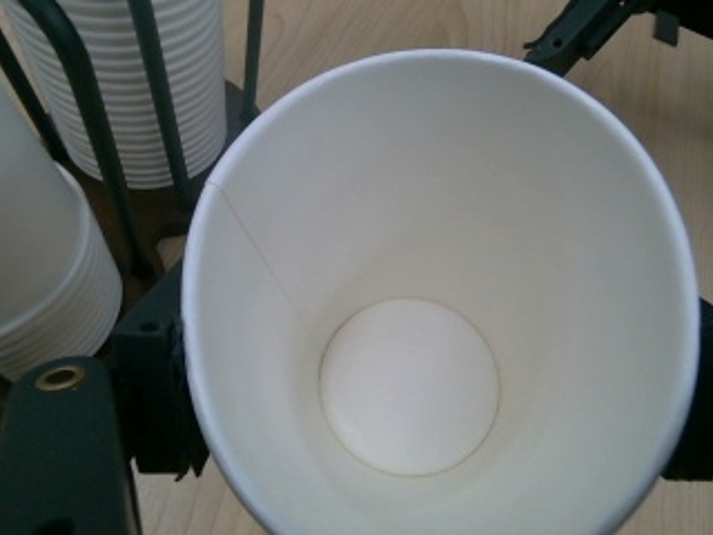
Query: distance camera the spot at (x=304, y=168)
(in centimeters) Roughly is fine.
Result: About 8 cm.
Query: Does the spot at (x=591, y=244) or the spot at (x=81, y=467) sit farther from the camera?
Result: The spot at (x=591, y=244).
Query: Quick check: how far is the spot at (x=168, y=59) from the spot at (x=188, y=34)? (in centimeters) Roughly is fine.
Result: About 1 cm.
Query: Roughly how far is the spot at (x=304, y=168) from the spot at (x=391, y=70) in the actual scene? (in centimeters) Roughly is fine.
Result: About 2 cm.
